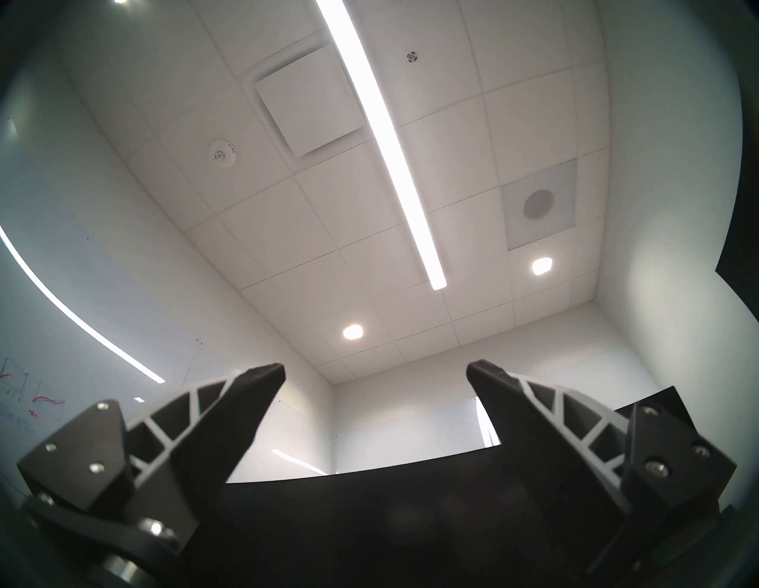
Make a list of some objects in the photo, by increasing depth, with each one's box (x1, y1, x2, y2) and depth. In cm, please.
1. long linear ceiling light: [316, 0, 447, 290]; 116.3 cm
2. white square ceiling panel: [354, 0, 480, 126]; 135.9 cm
3. white square ceiling panel: [255, 45, 365, 157]; 145.3 cm
4. white smoke detector: [208, 140, 236, 168]; 159.9 cm
5. white square ceiling panel: [484, 70, 577, 185]; 163.3 cm
6. white square ceiling panel: [220, 178, 335, 276]; 195.6 cm
7. round recessed ceiling light: [523, 189, 554, 220]; 203.7 cm
8. white square ceiling panel: [501, 159, 577, 250]; 203.8 cm
9. white square ceiling panel: [509, 228, 576, 299]; 232.6 cm
10. round recessed ceiling light: [532, 257, 552, 275]; 244.4 cm
11. white square ceiling panel: [374, 282, 450, 339]; 265.1 cm
12. white square ceiling panel: [313, 305, 392, 358]; 272.7 cm
13. round recessed ceiling light: [343, 324, 363, 340]; 278.3 cm
14. white square ceiling panel: [513, 281, 571, 327]; 280.0 cm
15. white square ceiling panel: [454, 302, 514, 345]; 289.4 cm
16. white square ceiling panel: [396, 323, 458, 362]; 299.0 cm
17. white square ceiling panel: [342, 342, 405, 378]; 310.4 cm
18. white square ceiling panel: [316, 359, 355, 385]; 320.8 cm

